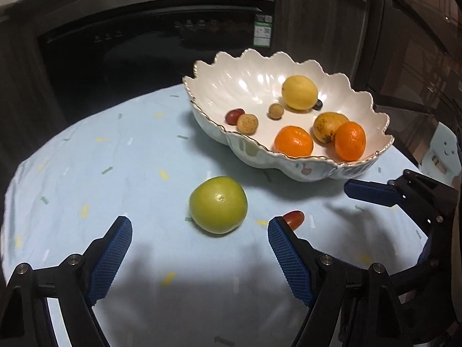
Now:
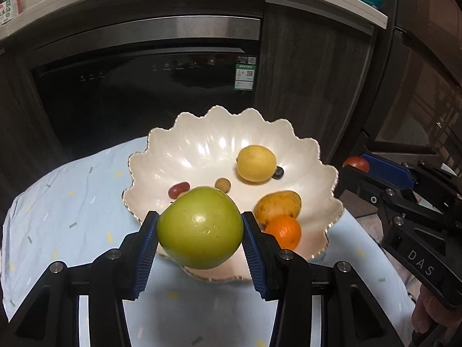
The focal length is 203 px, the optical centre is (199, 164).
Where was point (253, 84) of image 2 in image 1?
[270, 41]
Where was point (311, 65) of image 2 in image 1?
[318, 25]
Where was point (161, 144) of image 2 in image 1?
[206, 77]
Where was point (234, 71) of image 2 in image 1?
[252, 28]
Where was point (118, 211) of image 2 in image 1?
[169, 146]
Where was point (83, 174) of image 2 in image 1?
[111, 122]
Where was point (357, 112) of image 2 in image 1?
[359, 71]
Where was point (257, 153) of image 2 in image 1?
[303, 80]
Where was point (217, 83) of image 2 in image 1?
[237, 40]
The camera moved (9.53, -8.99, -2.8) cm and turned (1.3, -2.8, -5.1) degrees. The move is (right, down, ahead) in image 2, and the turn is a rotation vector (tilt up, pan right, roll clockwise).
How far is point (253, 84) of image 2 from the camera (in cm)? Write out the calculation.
Match in image 1: (270, 41)
Lens distortion: too large to triangulate
Depth ≈ 44.0 cm
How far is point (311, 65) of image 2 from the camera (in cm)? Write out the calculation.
Match in image 1: (318, 25)
Lens distortion: too large to triangulate
Depth ≈ 39.4 cm
